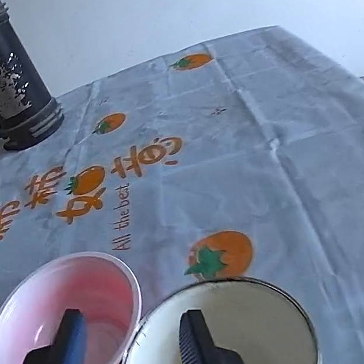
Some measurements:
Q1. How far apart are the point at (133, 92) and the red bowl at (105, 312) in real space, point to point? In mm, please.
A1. 470 mm

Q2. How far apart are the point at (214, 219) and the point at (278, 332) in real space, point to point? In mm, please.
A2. 144 mm

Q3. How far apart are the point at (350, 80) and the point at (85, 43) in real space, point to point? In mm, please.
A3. 1594 mm

